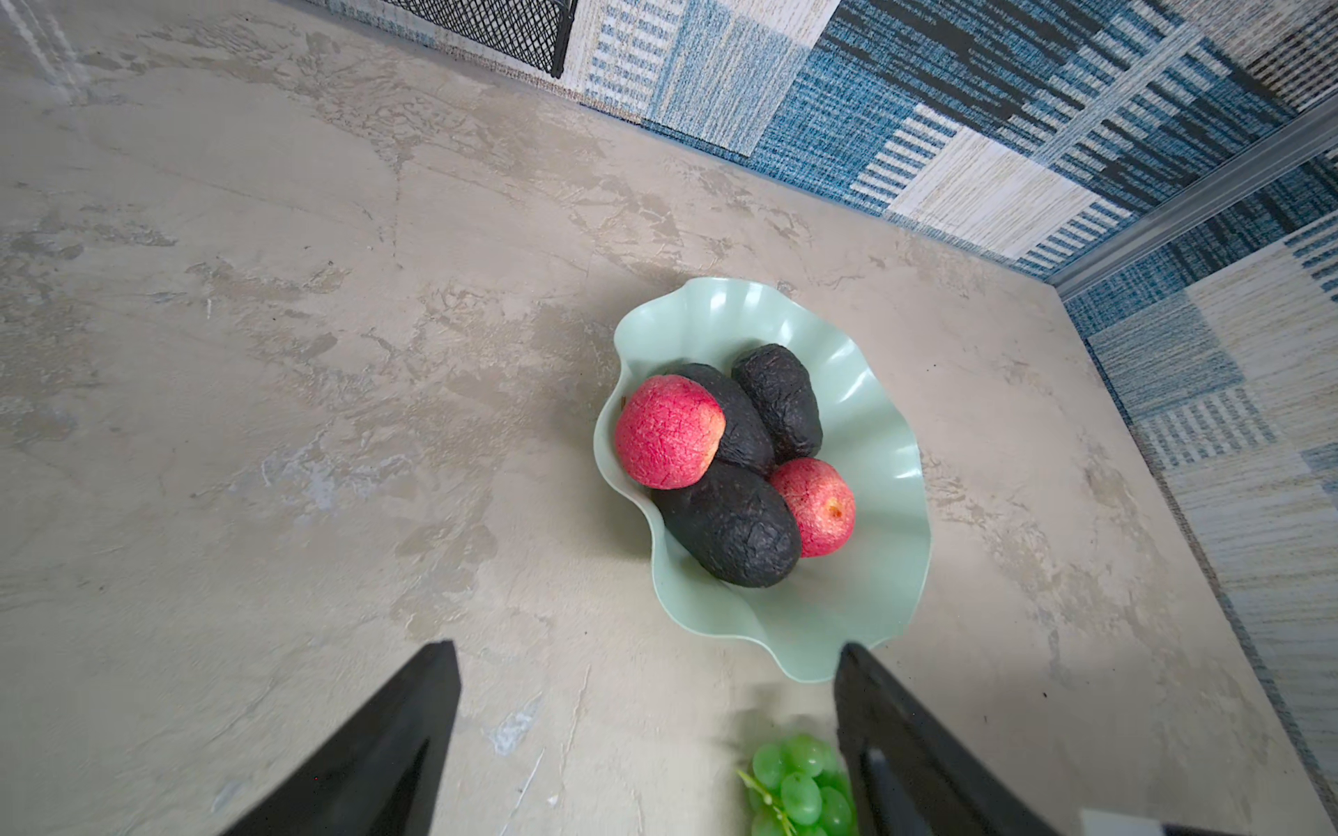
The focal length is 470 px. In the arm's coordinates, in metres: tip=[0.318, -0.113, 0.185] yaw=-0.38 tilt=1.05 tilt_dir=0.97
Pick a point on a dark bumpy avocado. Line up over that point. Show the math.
Dark bumpy avocado: at (732, 520)
Where the gripper would land: (513, 696)
Gap right in the image ≈ 0.096 m
Gap up in the image ≈ 0.075 m
Image right, in the arm's axes = (cos(yaw), sin(yaw)) = (cos(-0.38), sin(-0.38)) = (0.929, -0.371)
Image up, in the arm's axes = (-sin(yaw), cos(yaw)) = (0.371, 0.929)
Move = gap right × image right + gap up × image up = 0.096 × (0.929, -0.371) + 0.075 × (0.371, 0.929) = (0.117, 0.034) m
Goal = tip + move = (0.318, -0.113) + (0.117, 0.034) = (0.435, -0.079) m
Length of the move = √(0.117² + 0.034²) = 0.122 m
Lined up before the move (within 0.02 m)? 0.122 ≥ 0.02, so no
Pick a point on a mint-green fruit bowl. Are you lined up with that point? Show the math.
Mint-green fruit bowl: at (847, 596)
Where the gripper would land: (513, 696)
Gap right in the image ≈ 0.189 m
Gap up in the image ≈ 0.049 m
Image right, in the arm's axes = (cos(yaw), sin(yaw)) = (cos(-0.38), sin(-0.38)) = (0.929, -0.371)
Image up, in the arm's axes = (-sin(yaw), cos(yaw)) = (0.371, 0.929)
Move = gap right × image right + gap up × image up = 0.189 × (0.929, -0.371) + 0.049 × (0.371, 0.929) = (0.194, -0.025) m
Goal = tip + move = (0.318, -0.113) + (0.194, -0.025) = (0.512, -0.138) m
Length of the move = √(0.194² + (-0.025)²) = 0.196 m
Lined up (within 0.02 m)? 0.196 ≥ 0.02, so no
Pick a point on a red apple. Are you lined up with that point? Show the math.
Red apple: at (815, 492)
Where the gripper would land: (513, 696)
Gap right in the image ≈ 0.162 m
Gap up in the image ≈ 0.101 m
Image right, in the arm's axes = (cos(yaw), sin(yaw)) = (cos(-0.38), sin(-0.38)) = (0.929, -0.371)
Image up, in the arm's axes = (-sin(yaw), cos(yaw)) = (0.371, 0.929)
Move = gap right × image right + gap up × image up = 0.162 × (0.929, -0.371) + 0.101 × (0.371, 0.929) = (0.188, 0.034) m
Goal = tip + move = (0.318, -0.113) + (0.188, 0.034) = (0.506, -0.079) m
Length of the move = √(0.188² + 0.034²) = 0.191 m
Lined up (within 0.02 m)? 0.191 ≥ 0.02, so no
